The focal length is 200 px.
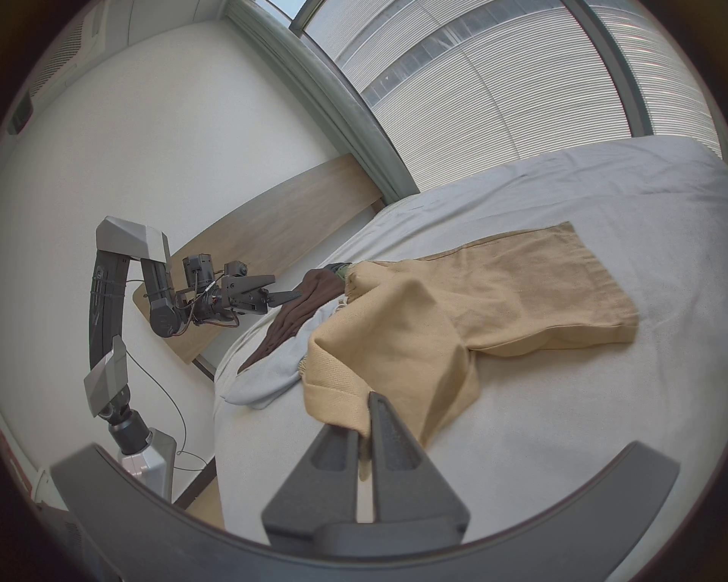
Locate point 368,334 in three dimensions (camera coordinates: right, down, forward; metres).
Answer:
(0.004, 0.028, 0.126)

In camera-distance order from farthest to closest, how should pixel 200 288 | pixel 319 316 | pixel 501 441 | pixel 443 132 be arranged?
1. pixel 443 132
2. pixel 319 316
3. pixel 200 288
4. pixel 501 441

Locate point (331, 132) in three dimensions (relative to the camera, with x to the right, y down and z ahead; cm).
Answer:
(-21.7, -109.8, 111.9)

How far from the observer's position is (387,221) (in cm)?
92.8

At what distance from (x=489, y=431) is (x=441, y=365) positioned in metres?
0.077

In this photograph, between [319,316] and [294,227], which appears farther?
[294,227]

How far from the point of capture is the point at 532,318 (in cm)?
16.2

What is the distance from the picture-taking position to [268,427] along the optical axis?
0.271m

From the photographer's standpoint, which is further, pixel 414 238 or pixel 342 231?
pixel 342 231

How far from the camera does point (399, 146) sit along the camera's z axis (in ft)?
3.568

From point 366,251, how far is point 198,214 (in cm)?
84.7

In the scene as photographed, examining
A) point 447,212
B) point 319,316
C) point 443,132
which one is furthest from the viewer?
point 443,132

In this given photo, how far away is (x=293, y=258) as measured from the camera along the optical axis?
3.165 feet

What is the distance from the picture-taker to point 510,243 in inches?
10.91

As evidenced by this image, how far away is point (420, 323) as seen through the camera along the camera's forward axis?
0.149 meters

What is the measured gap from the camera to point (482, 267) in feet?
0.875

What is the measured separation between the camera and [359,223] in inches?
49.66

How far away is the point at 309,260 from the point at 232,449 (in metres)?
0.911

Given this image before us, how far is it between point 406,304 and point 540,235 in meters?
0.285

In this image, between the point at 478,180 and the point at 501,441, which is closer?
the point at 501,441

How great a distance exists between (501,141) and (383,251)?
893 mm

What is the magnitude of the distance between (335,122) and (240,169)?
26.60 inches

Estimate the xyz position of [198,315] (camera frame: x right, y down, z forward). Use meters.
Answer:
(-0.296, 0.042, 0.285)
